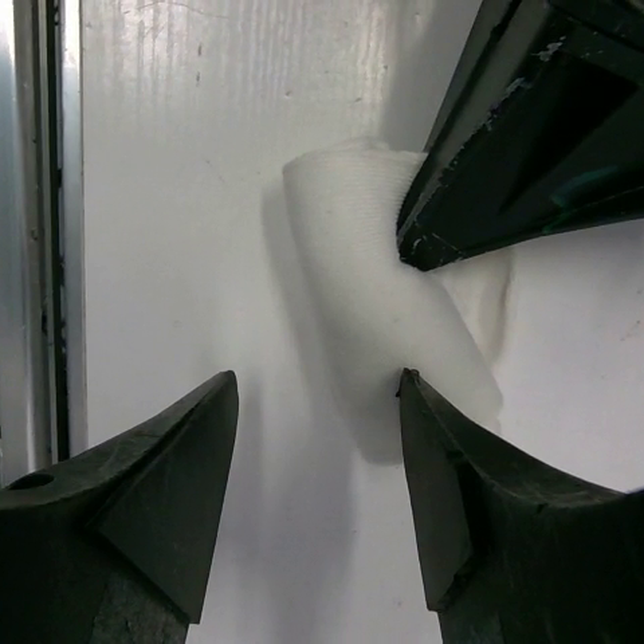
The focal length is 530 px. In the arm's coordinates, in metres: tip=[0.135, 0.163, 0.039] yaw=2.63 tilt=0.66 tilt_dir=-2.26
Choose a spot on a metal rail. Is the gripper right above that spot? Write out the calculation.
Metal rail: pixel (4, 242)
Going straight down, the gripper lands at: (307, 350)
Gap right in the picture ≈ -0.093 m
Gap up in the picture ≈ 0.039 m
Picture right, in the arm's axes = (cos(yaw), sin(yaw)) = (cos(2.63), sin(2.63)) = (-0.872, 0.490)
Picture up, in the arm's axes = (-sin(yaw), cos(yaw)) = (-0.490, -0.872)
Move = gap right × picture right + gap up × picture up = -0.093 × (-0.872, 0.490) + 0.039 × (-0.490, -0.872) = (0.062, -0.080) m
New position = tip + move = (0.135, 0.163) + (0.062, -0.080) = (0.197, 0.083) m
Length of the move = √(0.062² + (-0.080)²) = 0.101 m
Lined up (within 0.02 m)? 0.101 ≥ 0.02, so no
